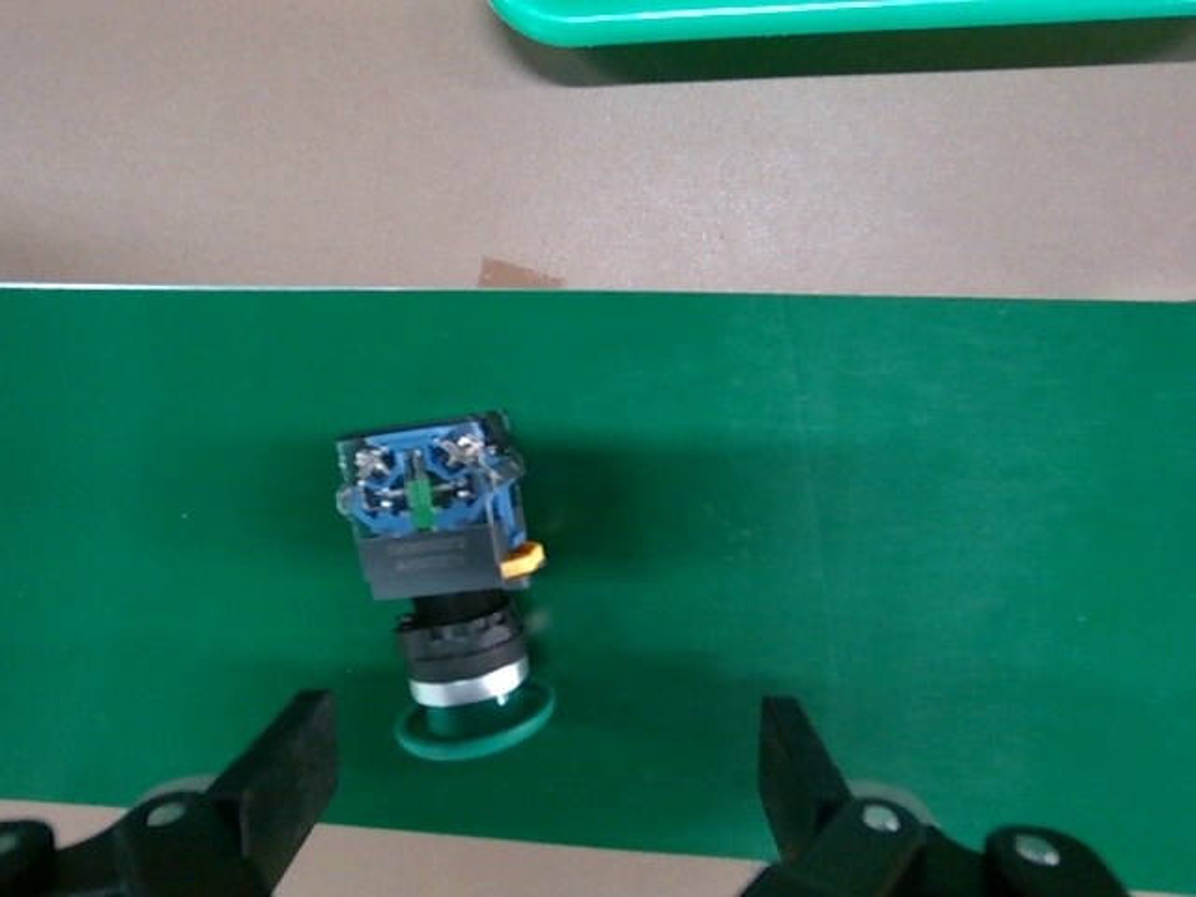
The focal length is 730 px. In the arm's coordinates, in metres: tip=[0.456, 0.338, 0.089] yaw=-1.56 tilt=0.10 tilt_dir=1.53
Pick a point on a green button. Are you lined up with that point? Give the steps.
Green button: pixel (447, 561)
Spot straight below the gripper: (570, 670)
Error right in the picture ~ -0.021 m
Error up in the picture ~ 0.037 m
Picture right, in the arm's axes = (cos(yaw), sin(yaw)) = (cos(-1.56), sin(-1.56)) = (0.011, -1.000)
Picture up, in the arm's axes = (-sin(yaw), cos(yaw)) = (1.000, 0.011)
Move = error right * picture right + error up * picture up = -0.021 * (0.011, -1.000) + 0.037 * (1.000, 0.011) = (0.037, 0.021) m
New position = tip + move = (0.456, 0.338) + (0.037, 0.021) = (0.493, 0.359) m
Distance to move = sqrt(0.037**2 + 0.021**2) = 0.043 m
Lined up (within 0.02 m)? 0.043 >= 0.02, so no
